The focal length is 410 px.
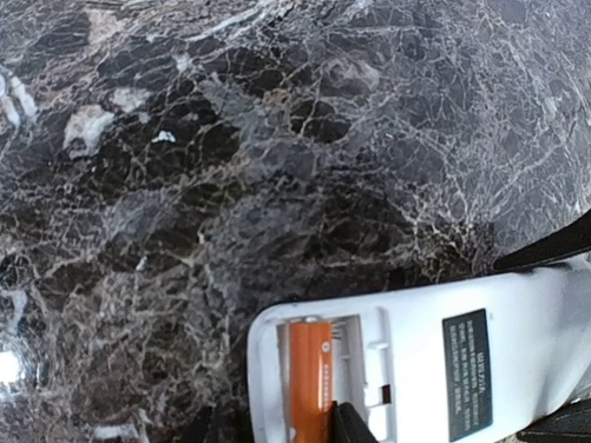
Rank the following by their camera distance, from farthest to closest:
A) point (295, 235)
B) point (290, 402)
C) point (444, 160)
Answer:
point (444, 160) > point (295, 235) > point (290, 402)

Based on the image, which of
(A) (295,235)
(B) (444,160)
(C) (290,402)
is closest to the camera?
(C) (290,402)

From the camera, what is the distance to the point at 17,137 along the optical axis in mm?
92

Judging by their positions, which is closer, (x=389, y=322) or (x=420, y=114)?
(x=389, y=322)

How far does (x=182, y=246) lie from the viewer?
0.338ft

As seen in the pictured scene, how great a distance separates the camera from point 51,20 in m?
0.100

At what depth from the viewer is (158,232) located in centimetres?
10.2

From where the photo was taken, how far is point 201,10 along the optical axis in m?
0.118

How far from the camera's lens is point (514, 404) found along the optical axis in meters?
0.105

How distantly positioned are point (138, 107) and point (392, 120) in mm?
82

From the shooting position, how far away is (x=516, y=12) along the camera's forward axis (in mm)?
180

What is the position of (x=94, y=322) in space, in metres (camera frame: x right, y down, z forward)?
(-0.051, 0.026, 0.092)

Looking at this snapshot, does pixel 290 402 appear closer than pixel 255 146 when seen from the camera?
Yes

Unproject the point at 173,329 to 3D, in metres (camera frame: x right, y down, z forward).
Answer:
(-0.031, 0.028, 0.099)

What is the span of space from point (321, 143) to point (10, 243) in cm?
9.4

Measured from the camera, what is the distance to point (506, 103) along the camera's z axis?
157 millimetres

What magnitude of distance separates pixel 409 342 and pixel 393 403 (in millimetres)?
17

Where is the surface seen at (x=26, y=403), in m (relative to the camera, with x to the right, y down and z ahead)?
(-0.069, 0.048, 0.082)

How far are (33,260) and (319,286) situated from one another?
0.078 metres

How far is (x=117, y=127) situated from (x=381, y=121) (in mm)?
84

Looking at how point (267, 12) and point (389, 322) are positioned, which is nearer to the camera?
point (389, 322)

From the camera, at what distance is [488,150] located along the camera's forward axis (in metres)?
0.147

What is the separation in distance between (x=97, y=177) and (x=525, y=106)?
0.581 ft
